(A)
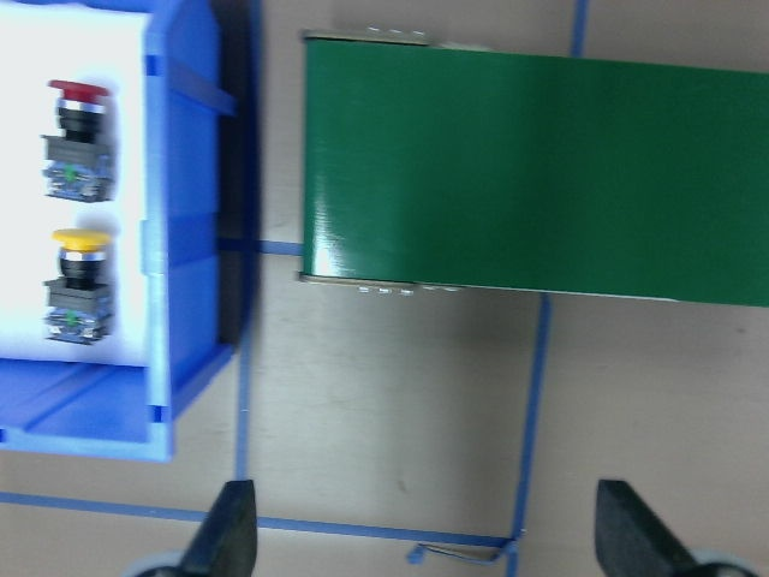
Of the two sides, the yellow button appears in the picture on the left.
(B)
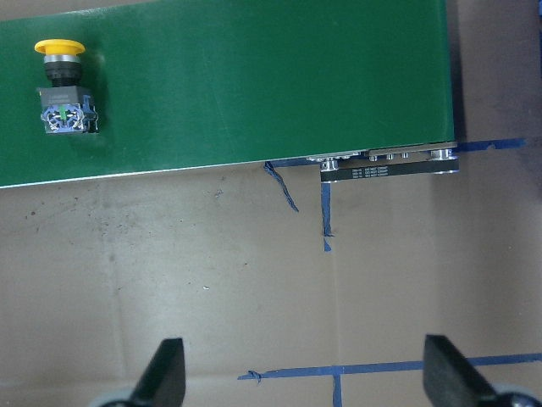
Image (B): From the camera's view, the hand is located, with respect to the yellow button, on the right.
